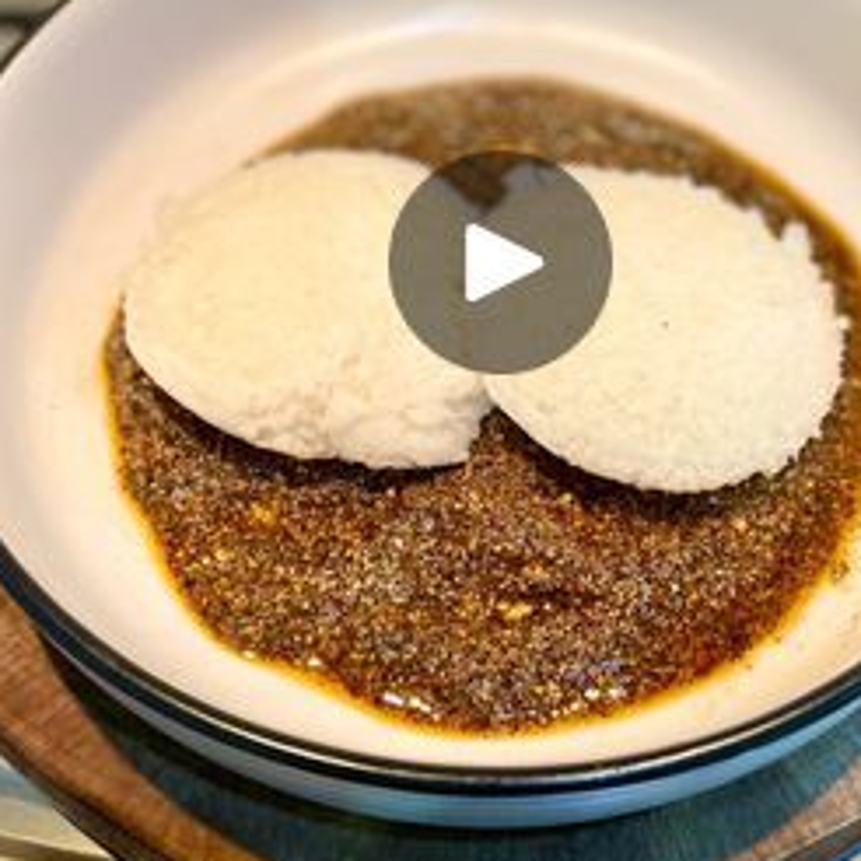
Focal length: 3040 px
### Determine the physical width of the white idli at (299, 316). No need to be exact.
72 mm wide.

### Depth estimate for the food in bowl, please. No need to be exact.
Maybe 580 mm.

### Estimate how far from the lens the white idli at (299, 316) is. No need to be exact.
About 588 mm from the camera.

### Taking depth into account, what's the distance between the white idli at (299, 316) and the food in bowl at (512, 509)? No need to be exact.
roughly 56 mm

